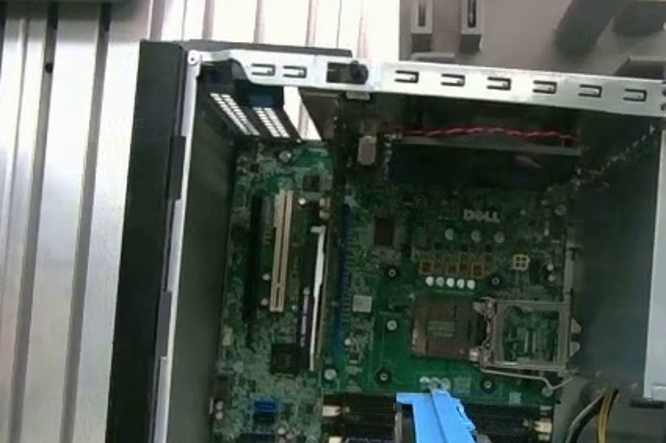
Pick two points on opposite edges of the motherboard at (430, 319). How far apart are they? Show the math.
Actual span ≈ 24.8 cm
Endpoints: (224, 298), (575, 334)
Span in pixels = √((575 − 224)² + (334 − 298)²) = 353 px
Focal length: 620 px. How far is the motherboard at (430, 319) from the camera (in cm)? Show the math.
Depth = focal length × actual span ÷ span in pixels = 620 × 24.8 ÷ 353 = 43.6 cm
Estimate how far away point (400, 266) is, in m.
0.449
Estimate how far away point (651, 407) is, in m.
0.456
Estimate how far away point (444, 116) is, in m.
0.309
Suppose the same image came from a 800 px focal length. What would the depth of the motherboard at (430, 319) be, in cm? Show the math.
Depth = focal length × actual span ÷ span in pixels = 800 × 24.8 ÷ 353 = 56.2 cm
